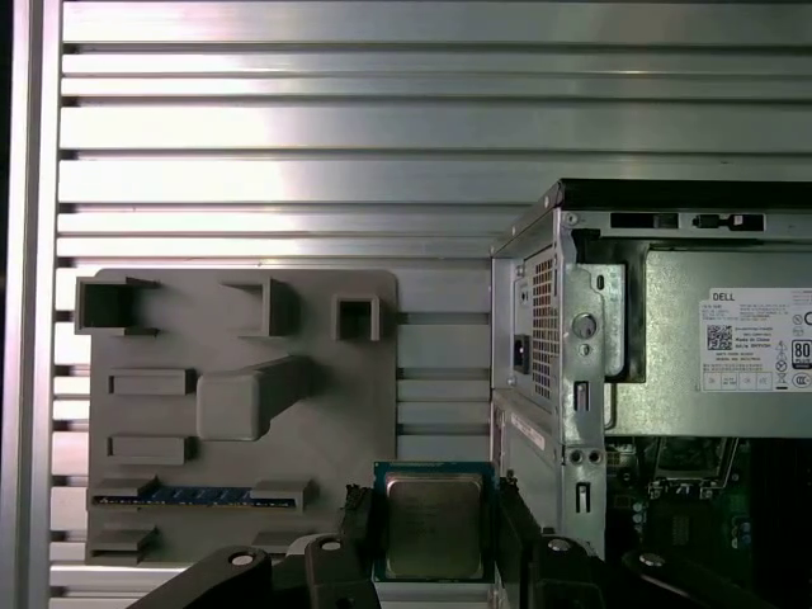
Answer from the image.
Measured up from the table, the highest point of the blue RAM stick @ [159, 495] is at 27 mm.
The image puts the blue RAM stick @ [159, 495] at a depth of 336 mm.
